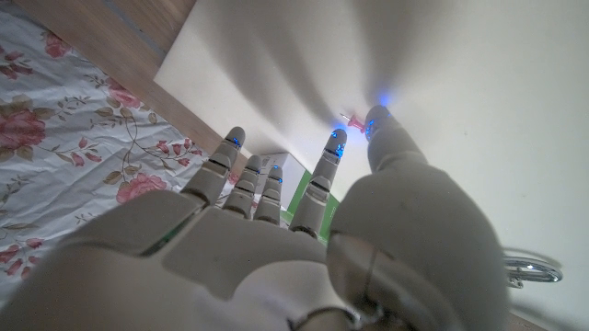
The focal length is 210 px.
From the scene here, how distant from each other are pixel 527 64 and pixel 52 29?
58.1 centimetres

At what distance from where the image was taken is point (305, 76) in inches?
5.87

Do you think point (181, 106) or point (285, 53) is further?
point (181, 106)

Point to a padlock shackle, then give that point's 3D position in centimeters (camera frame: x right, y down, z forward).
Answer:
[532, 269], at (22.7, 8.7, 20.0)

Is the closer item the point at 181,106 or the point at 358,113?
the point at 358,113

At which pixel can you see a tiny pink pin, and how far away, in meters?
[352,119], 0.158 meters

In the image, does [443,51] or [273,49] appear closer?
[443,51]

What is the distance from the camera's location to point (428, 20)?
0.090 m

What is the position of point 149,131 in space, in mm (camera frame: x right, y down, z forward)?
(-329, -86, 457)

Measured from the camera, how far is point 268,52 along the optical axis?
0.483ft

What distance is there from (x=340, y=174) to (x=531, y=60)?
0.176m

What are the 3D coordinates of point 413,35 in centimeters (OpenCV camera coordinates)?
(5.4, -6.0, 9.7)

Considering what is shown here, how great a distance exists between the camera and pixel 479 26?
83mm

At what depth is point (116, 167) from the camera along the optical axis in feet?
1.377

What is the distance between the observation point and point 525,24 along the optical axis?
7.7 centimetres

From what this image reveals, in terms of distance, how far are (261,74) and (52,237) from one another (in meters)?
0.485

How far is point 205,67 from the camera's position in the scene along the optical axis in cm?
19.6

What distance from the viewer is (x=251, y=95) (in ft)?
0.656

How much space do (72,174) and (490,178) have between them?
23.62 inches
